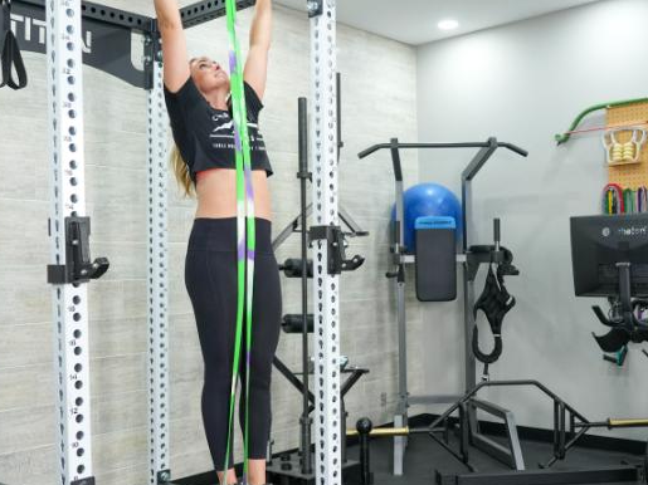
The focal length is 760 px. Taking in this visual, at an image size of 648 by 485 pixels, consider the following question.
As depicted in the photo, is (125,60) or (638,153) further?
(638,153)

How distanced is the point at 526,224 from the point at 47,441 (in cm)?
323

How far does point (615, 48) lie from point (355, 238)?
2.02 metres

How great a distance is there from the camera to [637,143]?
4.51 m

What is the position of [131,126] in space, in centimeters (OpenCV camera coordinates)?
(-97, -59, 386)

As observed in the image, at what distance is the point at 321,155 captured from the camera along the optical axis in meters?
2.67

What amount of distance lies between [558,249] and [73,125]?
361cm

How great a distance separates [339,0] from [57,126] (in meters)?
3.01

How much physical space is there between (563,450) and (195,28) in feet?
10.0

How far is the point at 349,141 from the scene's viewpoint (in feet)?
16.8

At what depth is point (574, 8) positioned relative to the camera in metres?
4.84

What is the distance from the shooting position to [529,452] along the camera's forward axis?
4652mm

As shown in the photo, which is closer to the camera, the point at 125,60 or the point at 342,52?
the point at 125,60

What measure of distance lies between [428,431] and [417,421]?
4.35 ft

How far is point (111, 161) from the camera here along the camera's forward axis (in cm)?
375

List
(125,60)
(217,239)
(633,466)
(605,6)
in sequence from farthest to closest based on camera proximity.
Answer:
(605,6)
(633,466)
(125,60)
(217,239)

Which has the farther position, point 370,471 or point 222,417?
point 370,471

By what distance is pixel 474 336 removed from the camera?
15.4 ft

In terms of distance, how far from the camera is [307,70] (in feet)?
15.8

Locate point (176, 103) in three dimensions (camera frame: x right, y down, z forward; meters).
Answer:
(-0.46, -0.43, 2.37)

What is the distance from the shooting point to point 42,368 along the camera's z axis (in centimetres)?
341

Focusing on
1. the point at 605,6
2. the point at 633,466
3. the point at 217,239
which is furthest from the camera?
the point at 605,6

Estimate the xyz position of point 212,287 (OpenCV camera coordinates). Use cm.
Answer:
(-34, 13, 228)
